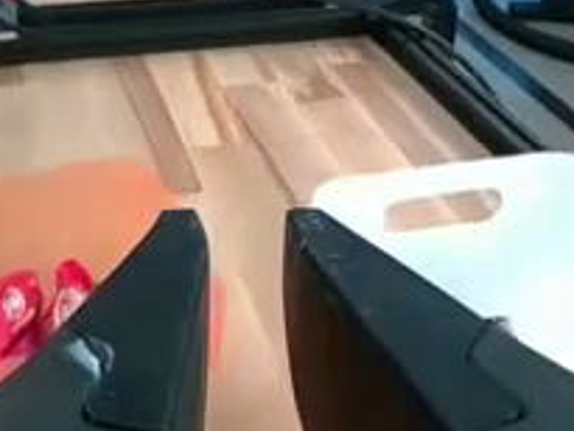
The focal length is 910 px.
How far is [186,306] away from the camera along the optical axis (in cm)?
8.0

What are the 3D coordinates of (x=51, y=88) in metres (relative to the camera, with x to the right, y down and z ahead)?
(-0.168, -0.090, 0.629)

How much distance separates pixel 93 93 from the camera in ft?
2.046

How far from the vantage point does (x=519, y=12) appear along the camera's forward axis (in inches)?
118.76

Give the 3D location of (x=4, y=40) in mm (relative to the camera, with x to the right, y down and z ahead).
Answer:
(-210, -129, 649)

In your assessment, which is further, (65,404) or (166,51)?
(166,51)

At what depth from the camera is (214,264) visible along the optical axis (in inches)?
18.47

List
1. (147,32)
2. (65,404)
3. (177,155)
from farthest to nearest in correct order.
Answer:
1. (147,32)
2. (177,155)
3. (65,404)

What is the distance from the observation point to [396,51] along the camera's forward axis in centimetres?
69.8

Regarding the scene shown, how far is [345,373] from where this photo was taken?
0.088 metres

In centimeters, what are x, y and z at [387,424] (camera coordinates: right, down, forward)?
(0.8, 1.7, 7.8)

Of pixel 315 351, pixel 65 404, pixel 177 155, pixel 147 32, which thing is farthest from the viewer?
pixel 147 32

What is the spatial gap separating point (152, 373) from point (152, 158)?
1.617ft

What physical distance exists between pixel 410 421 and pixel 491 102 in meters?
0.556

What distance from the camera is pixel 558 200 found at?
41.9 cm

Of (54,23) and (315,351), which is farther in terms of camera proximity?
(54,23)

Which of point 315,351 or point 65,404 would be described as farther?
point 315,351

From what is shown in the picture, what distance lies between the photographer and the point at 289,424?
1.254ft

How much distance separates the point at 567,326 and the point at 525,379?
0.382 meters

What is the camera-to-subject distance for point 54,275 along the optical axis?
0.423m

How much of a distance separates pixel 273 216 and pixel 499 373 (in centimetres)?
43.6

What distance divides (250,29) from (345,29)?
0.257 feet
